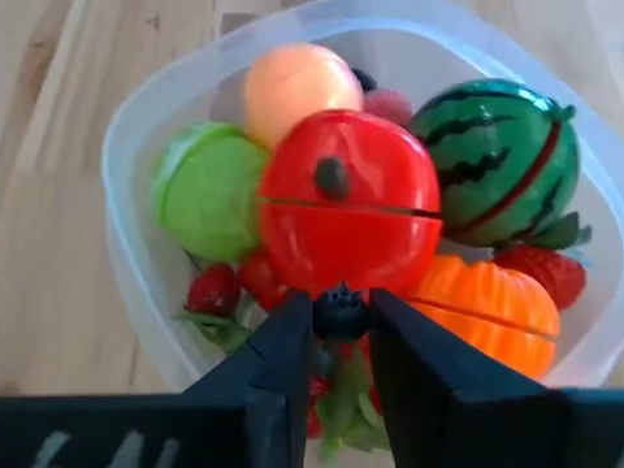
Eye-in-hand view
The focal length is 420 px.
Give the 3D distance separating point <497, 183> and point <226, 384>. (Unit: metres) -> 0.103 m
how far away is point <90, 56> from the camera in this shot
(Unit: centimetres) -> 22.2 cm
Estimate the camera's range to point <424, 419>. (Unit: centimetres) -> 6.7 cm
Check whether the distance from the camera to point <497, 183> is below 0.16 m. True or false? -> true
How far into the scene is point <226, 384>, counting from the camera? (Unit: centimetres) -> 6.0 cm
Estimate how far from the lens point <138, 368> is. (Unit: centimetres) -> 15.6 cm
